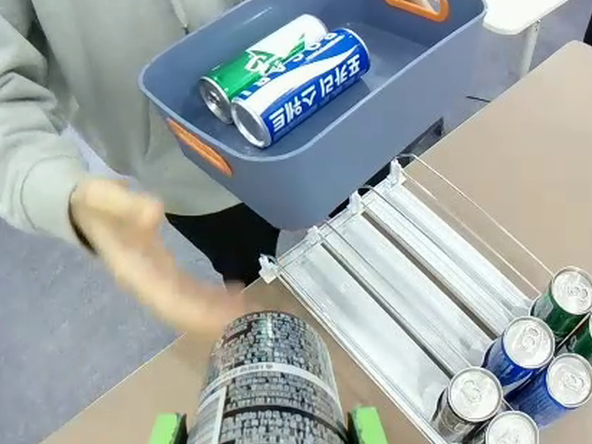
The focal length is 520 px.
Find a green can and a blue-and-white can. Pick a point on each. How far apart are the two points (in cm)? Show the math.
Green can: at (224, 84), depth ≈ 45.1 cm
Blue-and-white can: at (298, 85), depth ≈ 43.7 cm
Offset across the image ≈ 6.7 cm
Depth offset = 45.1 - 43.7 = 1.4 cm
Distance = √(offset across the image² + depth offset²) = √(6.7² + 1.4²) = 6.8 cm
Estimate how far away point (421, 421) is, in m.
0.540
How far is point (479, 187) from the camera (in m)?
0.679
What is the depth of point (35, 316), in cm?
171.8
